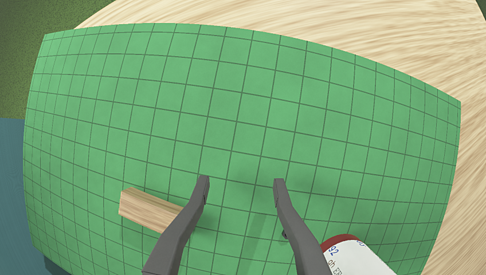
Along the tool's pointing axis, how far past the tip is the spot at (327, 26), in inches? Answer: 3.3 inches
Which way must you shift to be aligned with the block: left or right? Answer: Left
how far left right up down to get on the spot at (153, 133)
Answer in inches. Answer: Left 3.2 inches and up 1.0 inches
